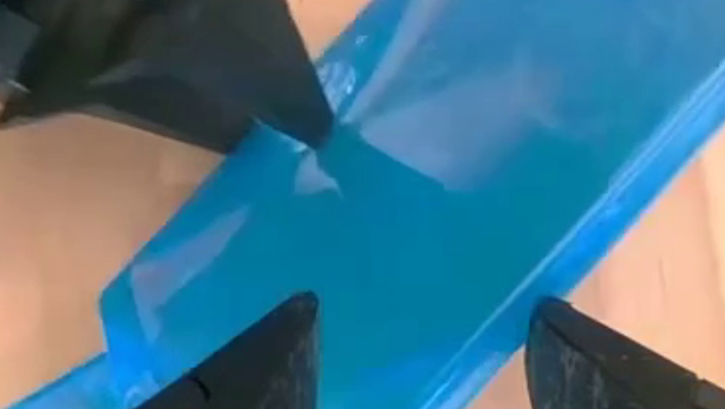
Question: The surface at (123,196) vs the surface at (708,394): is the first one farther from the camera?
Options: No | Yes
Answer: Yes

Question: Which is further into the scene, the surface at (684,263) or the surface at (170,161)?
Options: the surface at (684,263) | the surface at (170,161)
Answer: the surface at (170,161)

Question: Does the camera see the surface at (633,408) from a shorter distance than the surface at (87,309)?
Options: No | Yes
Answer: Yes

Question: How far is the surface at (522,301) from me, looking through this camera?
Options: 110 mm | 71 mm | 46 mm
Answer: 110 mm

